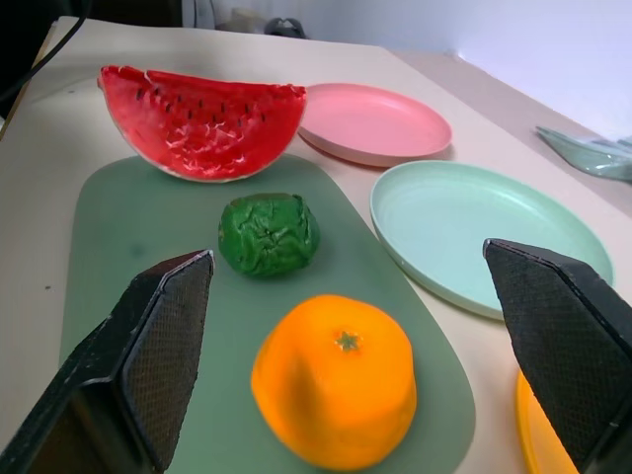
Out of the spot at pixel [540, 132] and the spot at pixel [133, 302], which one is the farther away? the spot at pixel [540, 132]
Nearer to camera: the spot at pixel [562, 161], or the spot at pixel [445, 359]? the spot at pixel [445, 359]
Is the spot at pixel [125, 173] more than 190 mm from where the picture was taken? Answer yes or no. yes
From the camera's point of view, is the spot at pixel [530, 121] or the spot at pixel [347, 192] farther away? the spot at pixel [530, 121]
